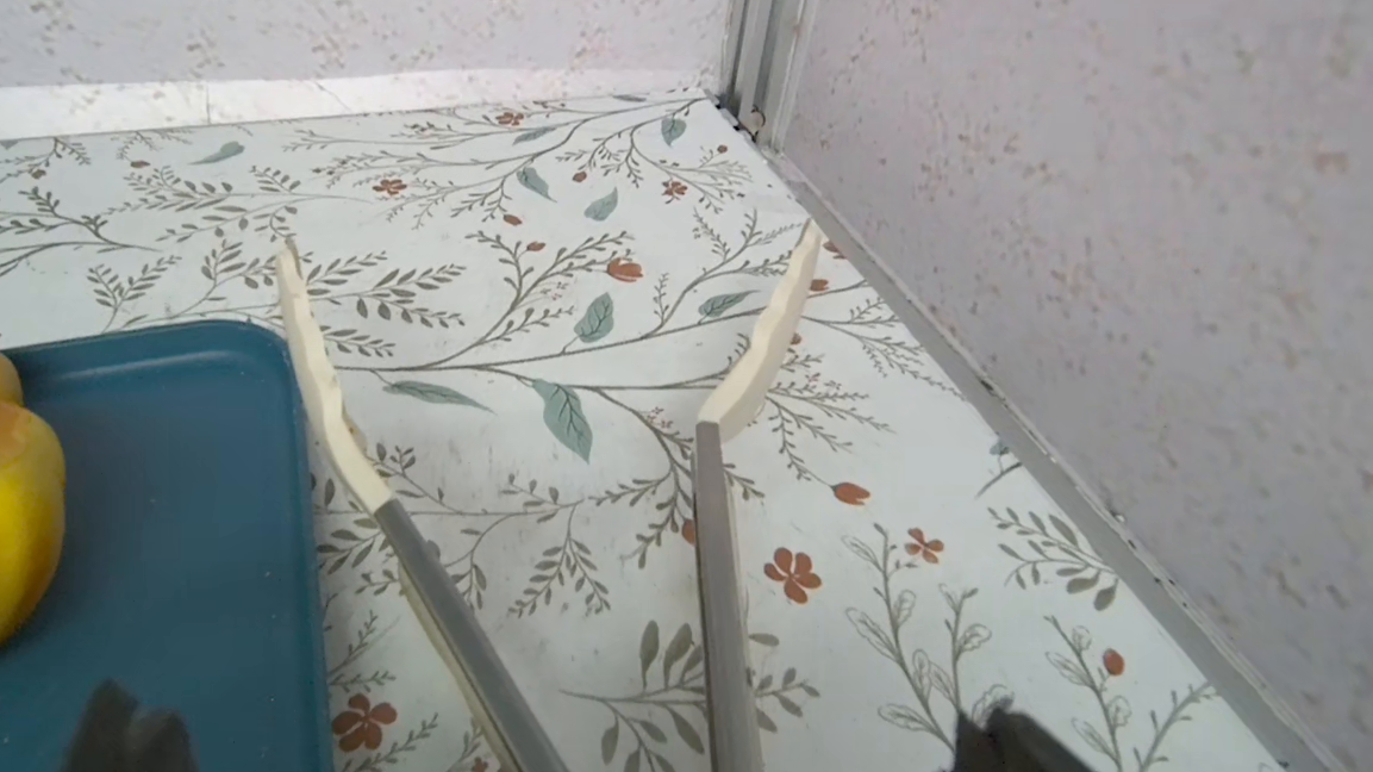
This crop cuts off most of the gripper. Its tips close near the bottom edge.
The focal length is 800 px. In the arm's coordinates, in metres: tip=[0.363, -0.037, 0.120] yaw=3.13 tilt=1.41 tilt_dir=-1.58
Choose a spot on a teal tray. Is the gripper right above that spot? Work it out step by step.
Teal tray: pixel (199, 598)
Where the gripper would land: below the picture
Offset right in the picture: about -0.104 m
Offset up in the picture: about 0.086 m
Picture right, in the arm's axes = (cos(yaw), sin(yaw)) = (cos(3.13), sin(3.13)) = (-1.000, 0.012)
Picture up, in the arm's axes = (-sin(yaw), cos(yaw)) = (-0.012, -1.000)
Move = offset right * picture right + offset up * picture up = -0.104 * (-1.000, 0.012) + 0.086 * (-0.012, -1.000) = (0.103, -0.087) m
New position = tip + move = (0.363, -0.037) + (0.103, -0.087) = (0.466, -0.124) m
Length of the move = sqrt(0.103^2 + (-0.087)^2) = 0.135 m
Lined up (within 0.02 m)? 0.135 >= 0.02, so no
